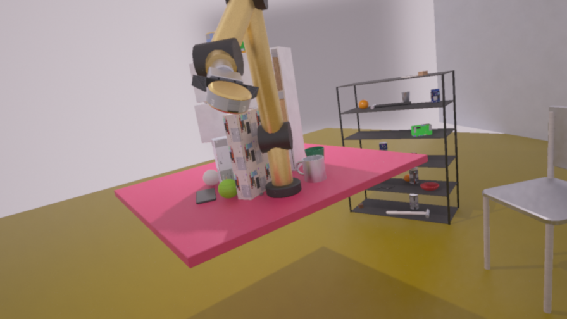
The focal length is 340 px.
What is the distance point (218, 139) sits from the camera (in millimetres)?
1239

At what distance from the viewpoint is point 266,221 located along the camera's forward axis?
958 mm

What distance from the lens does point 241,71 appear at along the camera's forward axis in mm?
869

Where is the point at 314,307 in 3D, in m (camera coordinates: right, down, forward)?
(0.166, 0.784, 1.814)

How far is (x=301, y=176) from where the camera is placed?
4.418 ft

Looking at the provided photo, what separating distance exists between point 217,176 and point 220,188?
20.9 centimetres

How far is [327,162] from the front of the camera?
1486 mm

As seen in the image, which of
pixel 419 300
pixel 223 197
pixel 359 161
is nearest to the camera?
pixel 223 197

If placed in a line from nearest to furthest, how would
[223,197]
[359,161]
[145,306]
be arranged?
[223,197] → [359,161] → [145,306]

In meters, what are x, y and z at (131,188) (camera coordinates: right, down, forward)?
(-0.692, 0.134, 1.561)

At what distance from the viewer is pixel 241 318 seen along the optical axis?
1814 mm

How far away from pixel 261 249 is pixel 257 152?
4.940ft

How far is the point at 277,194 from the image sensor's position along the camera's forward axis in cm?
112.9

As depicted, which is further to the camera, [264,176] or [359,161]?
[359,161]

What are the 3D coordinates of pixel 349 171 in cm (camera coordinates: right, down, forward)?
(25.3, 4.7, 130.7)

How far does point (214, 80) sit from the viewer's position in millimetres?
705

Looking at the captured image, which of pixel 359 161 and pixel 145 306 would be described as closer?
pixel 359 161

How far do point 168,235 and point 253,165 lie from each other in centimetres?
35.9

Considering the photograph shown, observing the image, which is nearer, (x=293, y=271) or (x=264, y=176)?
(x=264, y=176)

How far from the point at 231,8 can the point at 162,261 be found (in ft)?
7.217

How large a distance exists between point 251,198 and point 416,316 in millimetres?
1079

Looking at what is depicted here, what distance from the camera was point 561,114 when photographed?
1720 mm

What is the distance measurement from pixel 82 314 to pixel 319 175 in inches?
71.31
